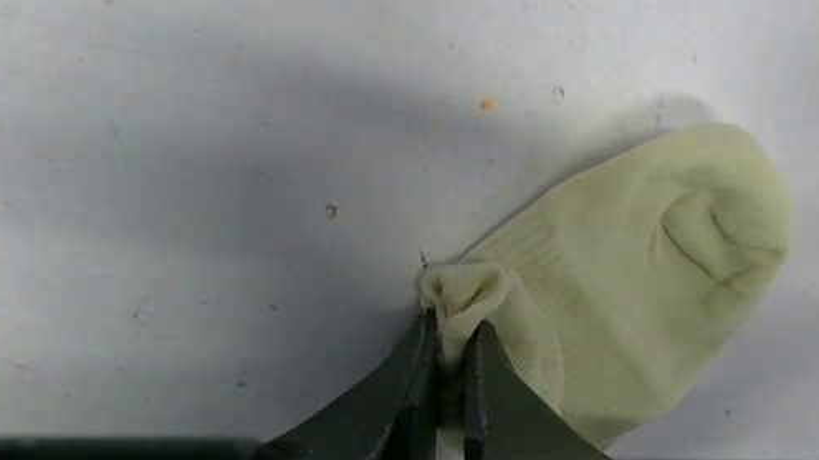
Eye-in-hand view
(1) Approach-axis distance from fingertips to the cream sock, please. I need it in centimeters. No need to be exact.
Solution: 2
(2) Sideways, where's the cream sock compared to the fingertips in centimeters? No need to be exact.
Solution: 4 right
